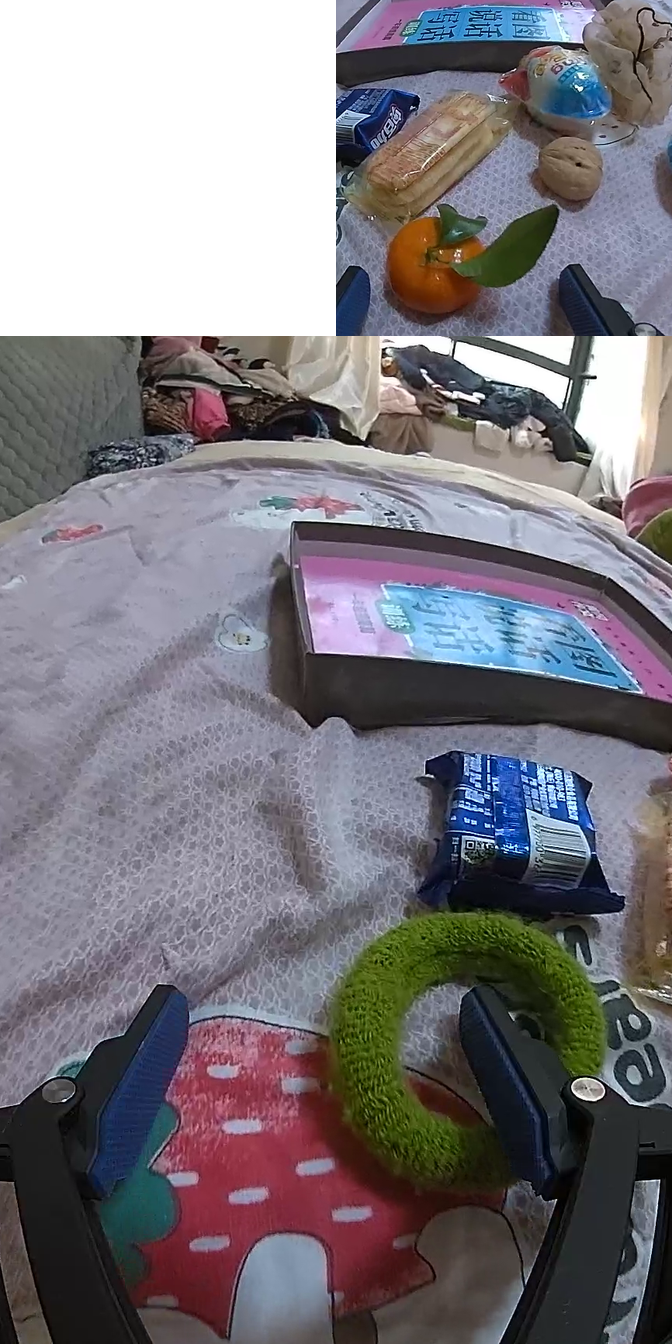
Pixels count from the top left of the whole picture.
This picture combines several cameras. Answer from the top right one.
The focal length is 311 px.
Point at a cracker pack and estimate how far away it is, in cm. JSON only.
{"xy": [436, 151], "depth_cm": 14.4}
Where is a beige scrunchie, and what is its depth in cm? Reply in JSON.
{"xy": [633, 57], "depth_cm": 16.0}
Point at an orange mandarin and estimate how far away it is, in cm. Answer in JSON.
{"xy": [434, 267], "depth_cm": 10.4}
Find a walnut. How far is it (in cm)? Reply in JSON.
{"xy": [570, 166], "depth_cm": 14.2}
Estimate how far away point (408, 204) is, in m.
0.14
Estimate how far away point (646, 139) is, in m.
0.18
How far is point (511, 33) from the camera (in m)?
0.29
